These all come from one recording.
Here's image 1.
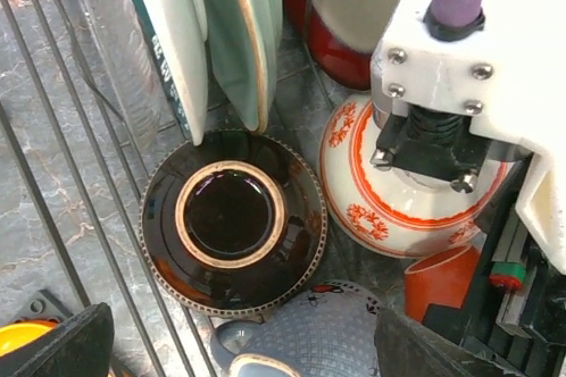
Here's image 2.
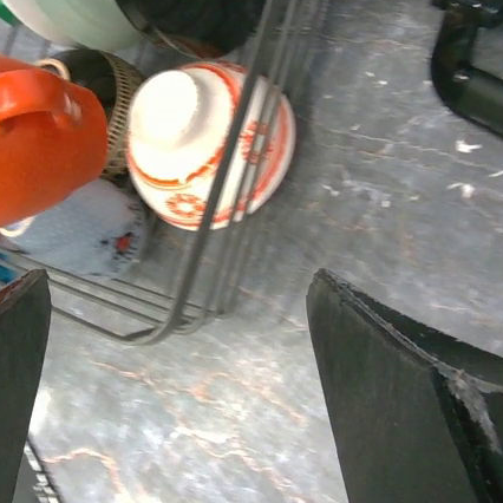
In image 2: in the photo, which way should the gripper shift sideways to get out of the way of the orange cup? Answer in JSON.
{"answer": "right"}

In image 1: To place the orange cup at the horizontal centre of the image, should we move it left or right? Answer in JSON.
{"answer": "left"}

